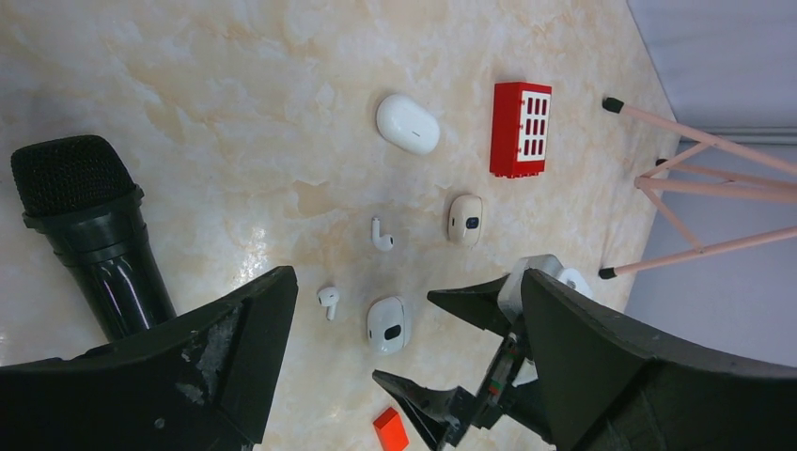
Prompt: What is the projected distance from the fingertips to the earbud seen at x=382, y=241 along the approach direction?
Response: 142 millimetres

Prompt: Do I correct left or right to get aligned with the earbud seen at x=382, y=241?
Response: Left

